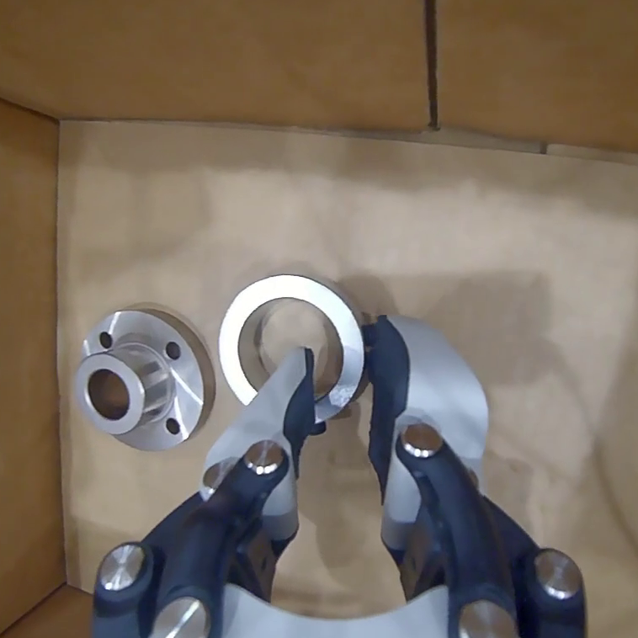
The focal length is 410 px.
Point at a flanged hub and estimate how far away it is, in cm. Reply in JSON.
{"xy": [146, 374], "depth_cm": 14.1}
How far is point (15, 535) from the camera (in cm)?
16.8
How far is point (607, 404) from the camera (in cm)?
12.2
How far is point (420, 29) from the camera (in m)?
0.070
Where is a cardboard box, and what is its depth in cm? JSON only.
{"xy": [583, 304], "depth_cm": 11.9}
